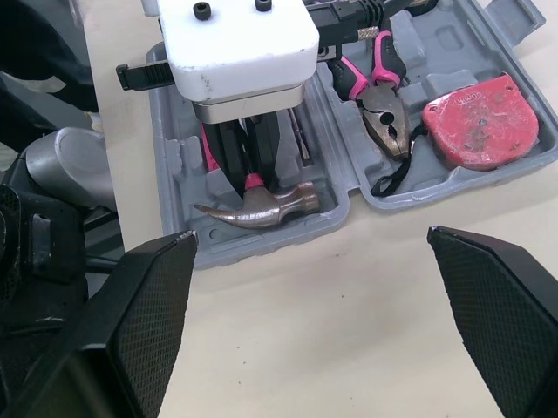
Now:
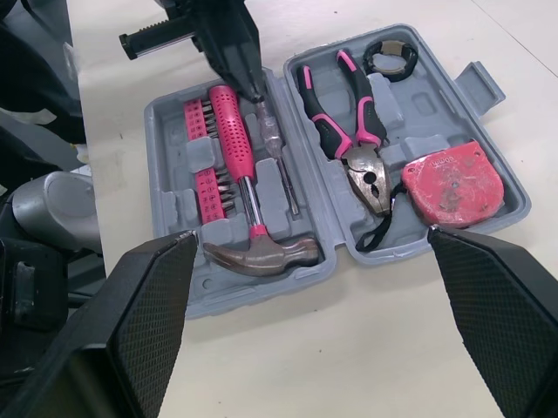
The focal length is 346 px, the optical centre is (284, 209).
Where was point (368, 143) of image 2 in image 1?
[385, 81]
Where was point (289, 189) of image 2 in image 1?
[300, 133]
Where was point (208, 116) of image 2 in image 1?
hidden
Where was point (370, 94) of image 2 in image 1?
[388, 28]
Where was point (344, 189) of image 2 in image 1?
[359, 131]
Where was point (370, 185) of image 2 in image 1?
[387, 127]
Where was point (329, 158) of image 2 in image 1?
[342, 100]
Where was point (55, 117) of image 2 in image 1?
[64, 84]
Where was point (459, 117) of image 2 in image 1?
[490, 50]
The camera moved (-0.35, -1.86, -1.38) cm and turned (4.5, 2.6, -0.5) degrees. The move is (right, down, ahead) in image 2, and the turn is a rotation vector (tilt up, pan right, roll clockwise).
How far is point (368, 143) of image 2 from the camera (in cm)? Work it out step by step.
Same point in image 1: (385, 81)
Lens distortion: small
Corrected for the turn = (385, 81) rotated by (-4.5, -2.6, 0.5) degrees = (367, 113)
Shift in y = 113 - 143 = -30 px
Pixels from centre = 113 - 209 = -96 px
Depth = (focal length * move down - pixels from centre * move ahead) / shift = (346 * (-1.86) - (-96) * (-1.38)) / (-30) = (-643.56 - 132.48) / (-30) = -776.04 / (-30) = 25.9 cm
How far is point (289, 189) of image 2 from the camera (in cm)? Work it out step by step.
Same point in image 1: (300, 133)
Lens distortion: small
Corrected for the turn = (300, 133) rotated by (-4.5, -2.6, 0.5) degrees = (285, 161)
Shift in y = 161 - 189 = -28 px
Pixels from centre = 161 - 209 = -48 px
Depth = (focal length * move down - pixels from centre * move ahead) / shift = (346 * (-1.86) - (-48) * (-1.38)) / (-28) = (-643.56 - 66.24) / (-28) = -709.8 / (-28) = 25.3 cm
